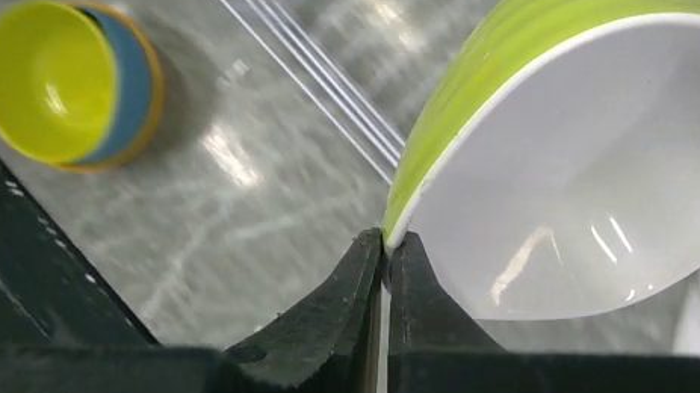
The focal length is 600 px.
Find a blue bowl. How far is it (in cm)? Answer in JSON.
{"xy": [135, 86], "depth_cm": 41.8}
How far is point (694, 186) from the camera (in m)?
0.18
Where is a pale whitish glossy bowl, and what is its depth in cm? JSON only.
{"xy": [643, 142], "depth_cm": 18.3}
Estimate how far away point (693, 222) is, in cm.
18.0
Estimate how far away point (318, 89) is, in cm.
48.5
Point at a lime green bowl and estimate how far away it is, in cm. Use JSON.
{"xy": [44, 64], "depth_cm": 45.8}
